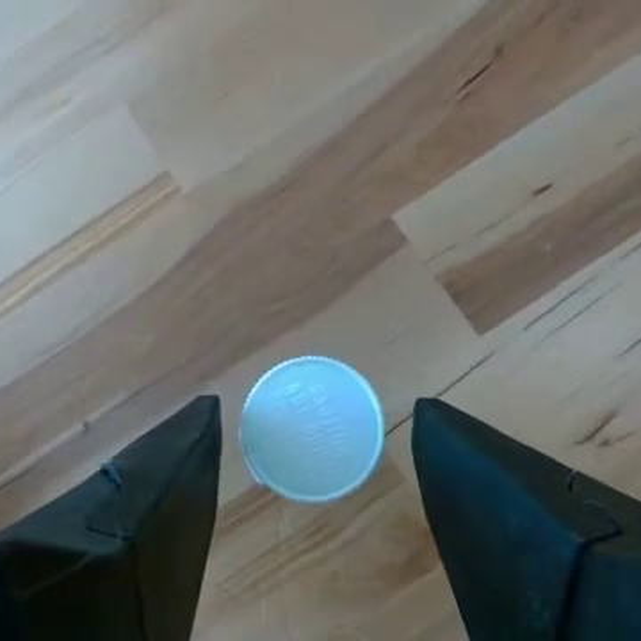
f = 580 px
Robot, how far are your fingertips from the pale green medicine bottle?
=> Around 0.6 cm to the pale green medicine bottle.
